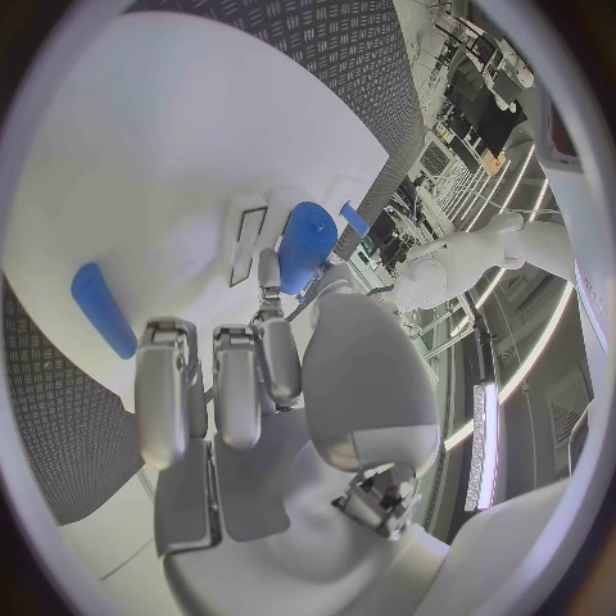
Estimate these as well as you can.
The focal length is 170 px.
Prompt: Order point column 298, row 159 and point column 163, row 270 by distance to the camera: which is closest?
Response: Point column 163, row 270

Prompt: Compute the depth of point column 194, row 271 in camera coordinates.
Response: 9.7 cm

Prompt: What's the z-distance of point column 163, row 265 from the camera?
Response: 7.4 cm

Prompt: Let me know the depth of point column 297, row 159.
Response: 10.1 cm

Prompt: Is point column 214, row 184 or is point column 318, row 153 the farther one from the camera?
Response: Point column 318, row 153

